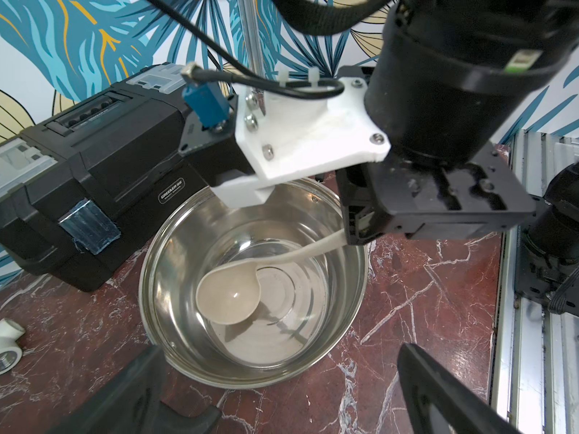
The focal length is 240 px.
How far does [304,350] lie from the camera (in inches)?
12.56

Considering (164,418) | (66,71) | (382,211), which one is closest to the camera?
(382,211)

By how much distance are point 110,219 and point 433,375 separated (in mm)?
425

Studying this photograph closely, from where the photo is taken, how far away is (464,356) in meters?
0.31

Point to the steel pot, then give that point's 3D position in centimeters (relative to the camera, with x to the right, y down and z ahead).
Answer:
[163,263], at (-16.0, 5.5, 30.1)

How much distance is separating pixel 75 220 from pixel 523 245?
65.3cm

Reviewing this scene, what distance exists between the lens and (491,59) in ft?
0.24

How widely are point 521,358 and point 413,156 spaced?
35.1 cm

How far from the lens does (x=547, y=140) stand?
1.787ft

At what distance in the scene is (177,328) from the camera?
0.27 metres

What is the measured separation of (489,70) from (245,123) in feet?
0.28

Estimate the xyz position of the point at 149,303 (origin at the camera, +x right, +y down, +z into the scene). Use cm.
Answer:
(-15.2, 8.7, 25.8)

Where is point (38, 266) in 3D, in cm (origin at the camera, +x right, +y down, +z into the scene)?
(-32.7, 6.0, 30.4)

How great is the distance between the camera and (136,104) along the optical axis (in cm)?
40.2

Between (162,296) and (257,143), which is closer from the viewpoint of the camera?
(257,143)

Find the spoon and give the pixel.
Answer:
(229, 297)

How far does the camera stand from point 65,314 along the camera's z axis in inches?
14.73

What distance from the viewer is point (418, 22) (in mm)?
82

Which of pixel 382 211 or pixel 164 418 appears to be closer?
pixel 382 211
